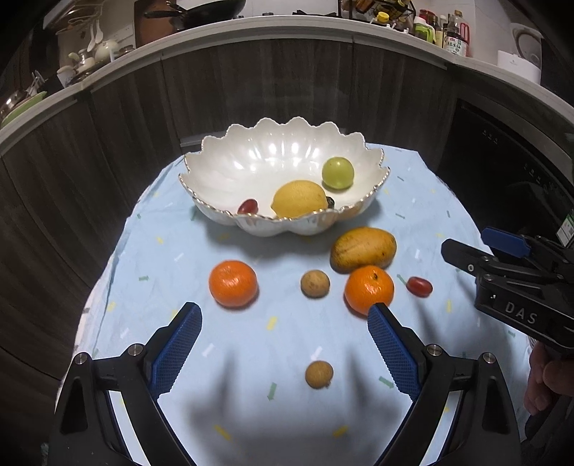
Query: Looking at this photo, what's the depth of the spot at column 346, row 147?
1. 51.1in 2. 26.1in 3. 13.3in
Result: 3.
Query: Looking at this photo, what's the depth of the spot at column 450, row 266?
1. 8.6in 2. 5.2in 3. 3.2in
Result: 1.
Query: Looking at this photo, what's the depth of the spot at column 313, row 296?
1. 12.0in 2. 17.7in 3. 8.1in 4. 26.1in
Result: 3.
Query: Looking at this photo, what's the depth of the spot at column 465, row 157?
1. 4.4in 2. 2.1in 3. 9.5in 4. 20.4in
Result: 4.
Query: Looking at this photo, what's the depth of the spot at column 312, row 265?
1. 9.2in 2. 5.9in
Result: 1.
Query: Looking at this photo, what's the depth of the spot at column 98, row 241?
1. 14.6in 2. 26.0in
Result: 2.
